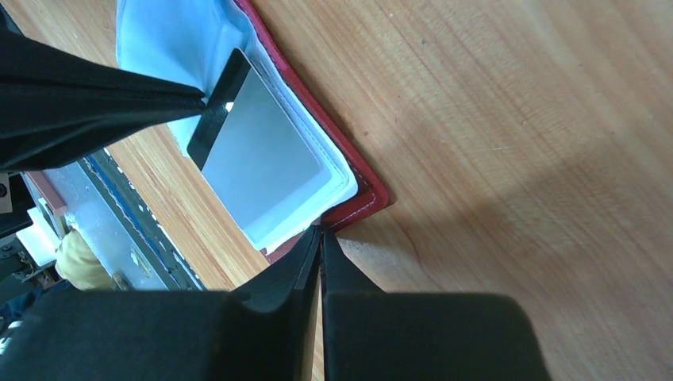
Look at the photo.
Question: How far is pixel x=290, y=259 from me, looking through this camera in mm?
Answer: About 103 mm.

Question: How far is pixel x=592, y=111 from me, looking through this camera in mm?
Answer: About 73 mm.

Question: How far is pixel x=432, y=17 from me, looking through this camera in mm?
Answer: About 85 mm.

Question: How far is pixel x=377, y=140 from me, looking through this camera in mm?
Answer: About 114 mm.

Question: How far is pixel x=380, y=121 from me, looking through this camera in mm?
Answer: About 109 mm.

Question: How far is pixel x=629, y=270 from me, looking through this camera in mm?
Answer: About 82 mm.

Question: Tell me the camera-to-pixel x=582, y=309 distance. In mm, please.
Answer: Somewhere near 94 mm.

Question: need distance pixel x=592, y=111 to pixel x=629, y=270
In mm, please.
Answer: Somewhere around 41 mm.

